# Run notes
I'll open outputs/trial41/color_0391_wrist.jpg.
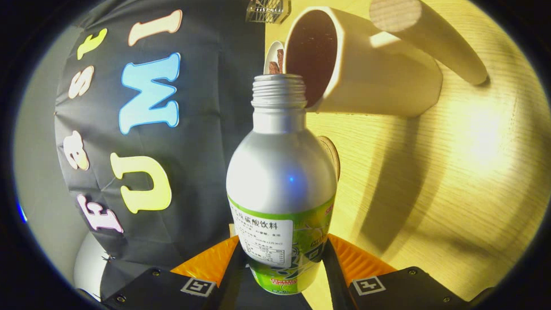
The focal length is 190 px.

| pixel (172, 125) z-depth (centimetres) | 65 |
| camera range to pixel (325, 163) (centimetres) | 9 |
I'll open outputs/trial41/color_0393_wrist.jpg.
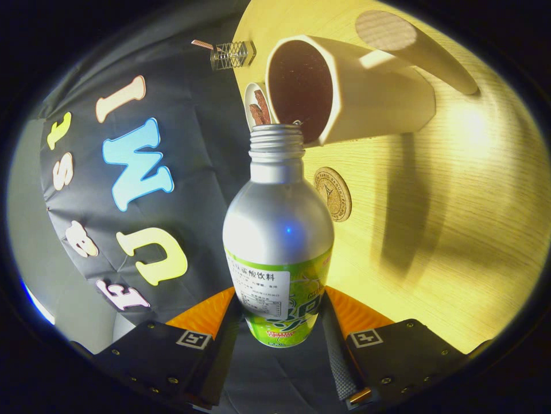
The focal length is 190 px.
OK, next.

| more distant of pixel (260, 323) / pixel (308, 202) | pixel (260, 323) |
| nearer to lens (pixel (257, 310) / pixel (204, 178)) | pixel (257, 310) |
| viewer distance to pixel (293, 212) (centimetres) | 8 |
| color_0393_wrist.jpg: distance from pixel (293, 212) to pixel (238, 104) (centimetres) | 74 |
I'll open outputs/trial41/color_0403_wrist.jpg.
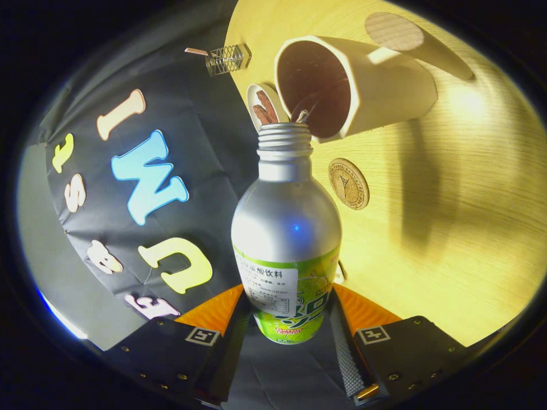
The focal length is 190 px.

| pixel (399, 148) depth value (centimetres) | 17 |
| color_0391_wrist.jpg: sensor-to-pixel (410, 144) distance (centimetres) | 17 |
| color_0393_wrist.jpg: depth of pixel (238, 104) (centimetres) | 63 |
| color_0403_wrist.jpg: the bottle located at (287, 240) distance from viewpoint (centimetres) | 8 |
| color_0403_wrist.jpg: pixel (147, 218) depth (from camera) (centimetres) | 66 |
